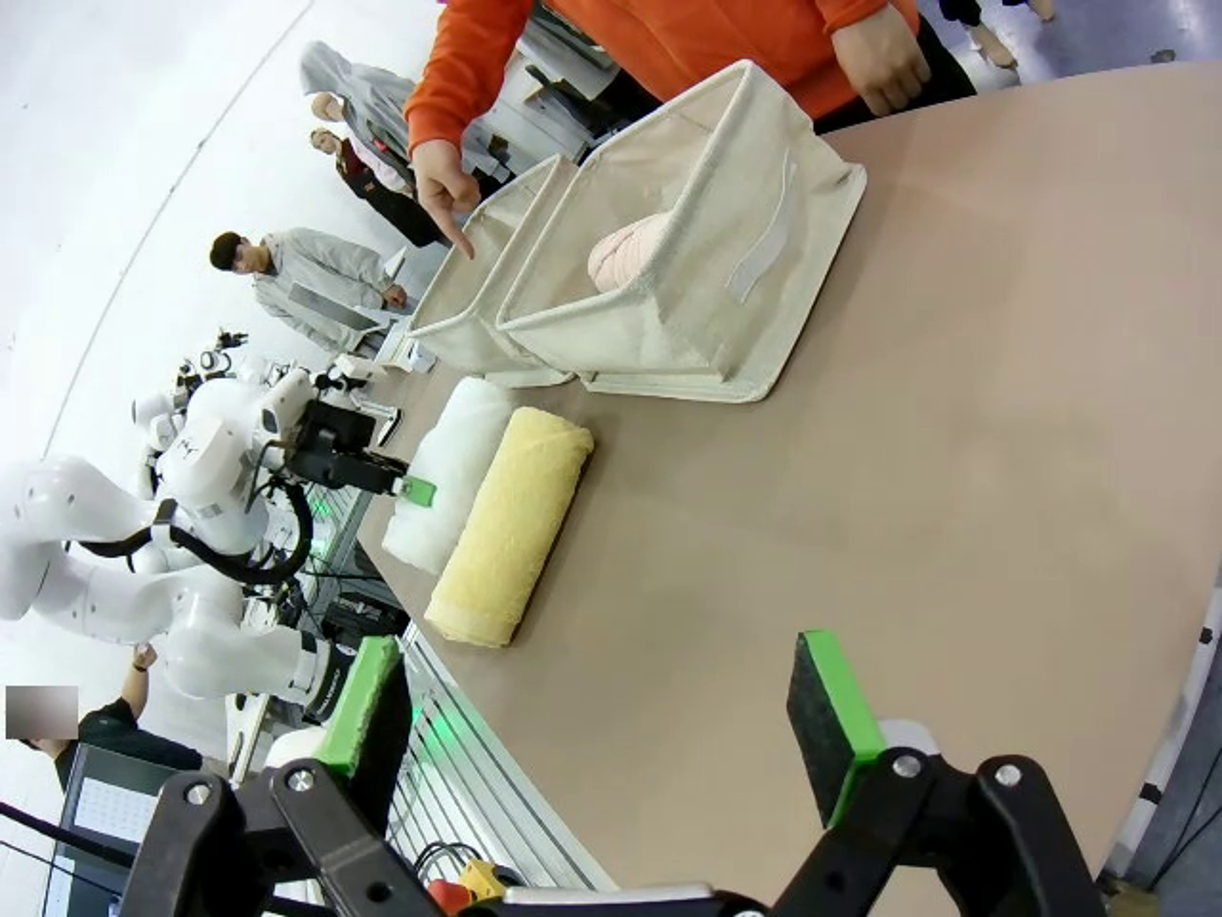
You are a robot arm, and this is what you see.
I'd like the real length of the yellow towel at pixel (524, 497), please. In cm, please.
Looks like 20.5 cm.

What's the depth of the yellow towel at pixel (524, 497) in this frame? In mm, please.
It's 579 mm away.

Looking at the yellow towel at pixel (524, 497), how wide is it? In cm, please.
About 7.2 cm across.

